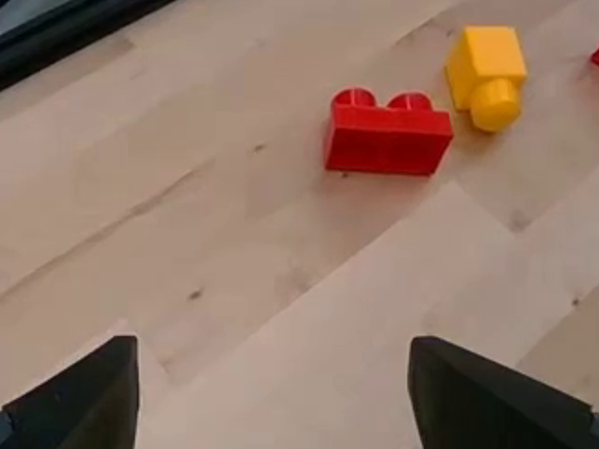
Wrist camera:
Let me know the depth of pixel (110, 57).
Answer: 36.8 centimeters
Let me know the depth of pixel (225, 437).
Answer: 26.8 centimeters
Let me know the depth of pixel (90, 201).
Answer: 31.7 centimeters
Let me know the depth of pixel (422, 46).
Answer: 41.0 centimeters
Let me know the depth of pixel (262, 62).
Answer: 38.3 centimeters
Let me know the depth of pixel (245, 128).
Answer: 35.6 centimeters
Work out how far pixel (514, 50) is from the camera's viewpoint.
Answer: 37.1 centimeters
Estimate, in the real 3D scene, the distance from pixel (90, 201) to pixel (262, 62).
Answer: 14.3 centimeters
